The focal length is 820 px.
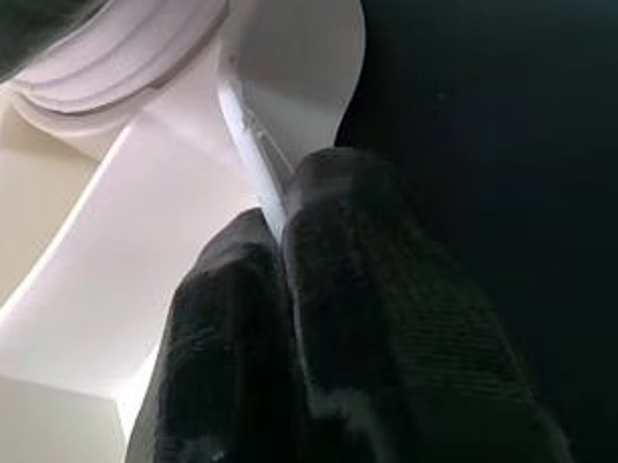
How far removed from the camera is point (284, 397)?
6.5 centimetres

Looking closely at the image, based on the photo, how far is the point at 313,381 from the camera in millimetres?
64

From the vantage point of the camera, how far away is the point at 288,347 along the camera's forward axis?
0.069 metres

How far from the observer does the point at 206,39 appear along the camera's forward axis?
0.102 meters

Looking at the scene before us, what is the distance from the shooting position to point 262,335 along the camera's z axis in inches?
2.66

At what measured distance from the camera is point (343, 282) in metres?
0.068
